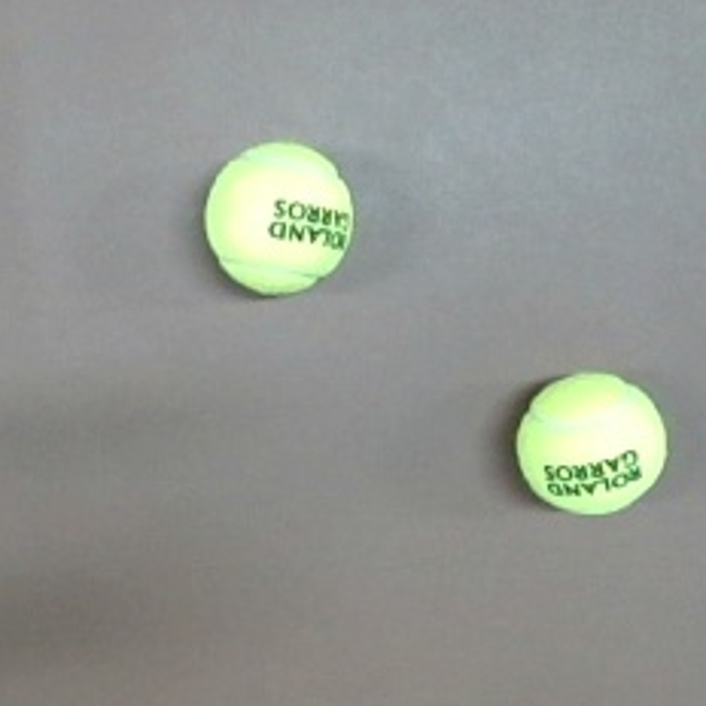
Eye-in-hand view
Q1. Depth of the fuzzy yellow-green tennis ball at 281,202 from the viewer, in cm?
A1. 51.5

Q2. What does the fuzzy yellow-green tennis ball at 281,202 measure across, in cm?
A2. 6.6

